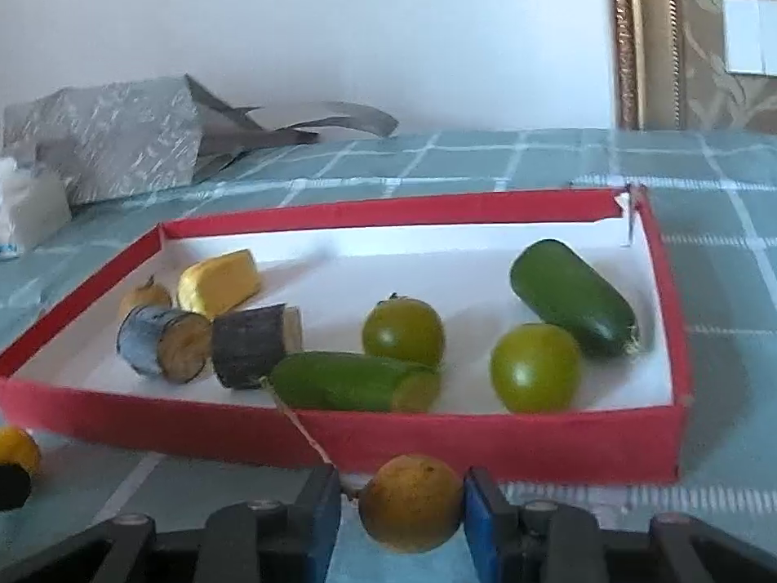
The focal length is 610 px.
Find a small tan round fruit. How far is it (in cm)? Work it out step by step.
Location: (410, 507)
Edge pixels: (410, 455), (410, 552)
Span in the image = 552 - 455 = 97 px
True span: about 2.1 cm
Distance = focal length * true span / span in the image = 610 * 2.1 / 97 = 13.2 cm
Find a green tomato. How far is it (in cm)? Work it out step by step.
Location: (533, 360)
Edge pixels: (490, 368), (581, 368)
Span in the image = 581 - 490 = 91 px
True span: about 3.3 cm
Distance = focal length * true span / span in the image = 610 * 3.3 / 91 = 22.1 cm
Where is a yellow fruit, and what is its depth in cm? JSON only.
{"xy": [2, 445], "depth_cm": 20.9}
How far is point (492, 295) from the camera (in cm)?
30.8
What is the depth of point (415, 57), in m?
0.757
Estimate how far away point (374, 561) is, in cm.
18.4
